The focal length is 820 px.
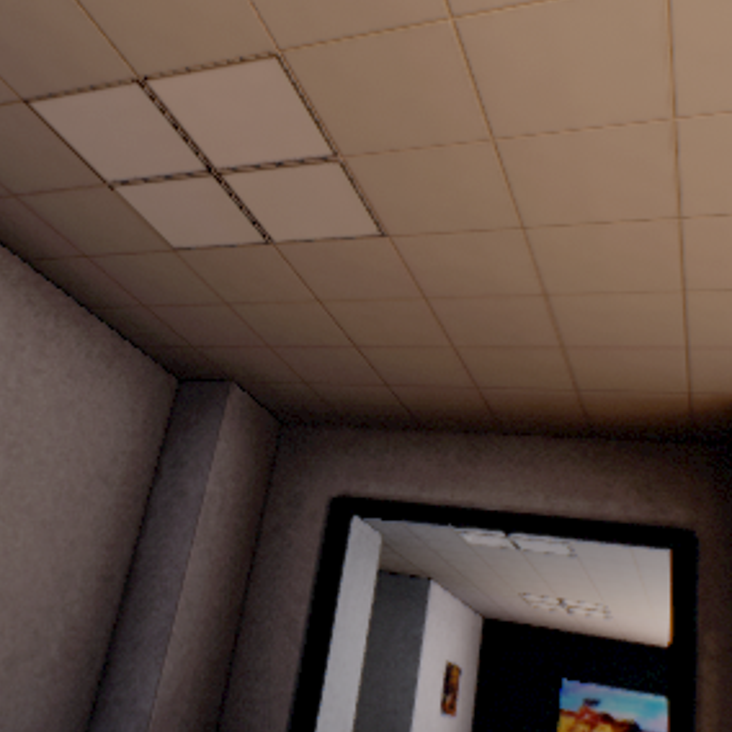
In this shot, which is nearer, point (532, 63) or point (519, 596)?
point (532, 63)

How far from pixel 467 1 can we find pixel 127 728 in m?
3.92

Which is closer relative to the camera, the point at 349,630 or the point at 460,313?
the point at 460,313

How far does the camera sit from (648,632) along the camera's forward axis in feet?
37.4

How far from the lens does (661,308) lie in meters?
3.40

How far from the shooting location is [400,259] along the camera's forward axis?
334 cm

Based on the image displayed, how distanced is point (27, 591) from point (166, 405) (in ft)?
4.80

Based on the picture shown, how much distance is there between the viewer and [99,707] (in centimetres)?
442

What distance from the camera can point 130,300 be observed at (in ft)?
13.5

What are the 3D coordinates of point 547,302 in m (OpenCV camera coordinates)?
(0.72, -0.26, 3.50)

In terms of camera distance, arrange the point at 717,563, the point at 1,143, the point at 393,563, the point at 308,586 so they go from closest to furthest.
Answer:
the point at 1,143 < the point at 717,563 < the point at 308,586 < the point at 393,563

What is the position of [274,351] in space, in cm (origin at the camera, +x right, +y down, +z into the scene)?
(-52, -8, 446)

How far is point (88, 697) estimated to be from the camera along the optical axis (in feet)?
14.4

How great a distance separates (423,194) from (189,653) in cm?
306

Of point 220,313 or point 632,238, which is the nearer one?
point 632,238

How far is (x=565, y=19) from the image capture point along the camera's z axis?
213 cm

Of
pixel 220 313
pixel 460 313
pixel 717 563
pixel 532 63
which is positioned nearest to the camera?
pixel 532 63

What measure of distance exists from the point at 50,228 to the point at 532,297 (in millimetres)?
2106

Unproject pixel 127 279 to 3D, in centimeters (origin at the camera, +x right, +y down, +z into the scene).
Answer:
(-118, -42, 390)

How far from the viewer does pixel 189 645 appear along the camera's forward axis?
462 cm

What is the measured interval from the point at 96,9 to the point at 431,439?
138 inches

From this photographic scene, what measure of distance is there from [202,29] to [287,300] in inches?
66.3

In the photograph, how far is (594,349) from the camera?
3.84 meters
